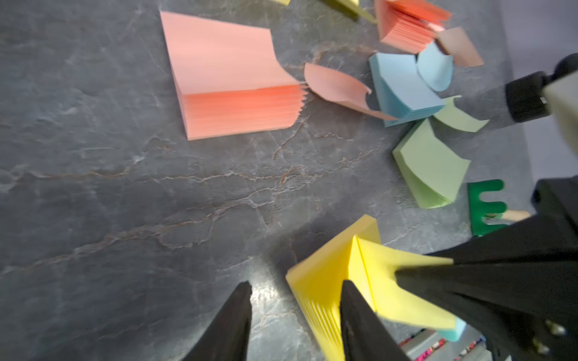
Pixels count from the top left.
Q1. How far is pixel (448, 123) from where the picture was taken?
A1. Roughly 285 millimeters.

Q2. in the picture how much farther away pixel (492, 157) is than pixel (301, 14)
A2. Roughly 175 millimeters.

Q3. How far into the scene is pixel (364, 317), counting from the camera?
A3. Roughly 72 millimeters.

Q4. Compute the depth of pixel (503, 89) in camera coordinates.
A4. Roughly 439 millimeters.

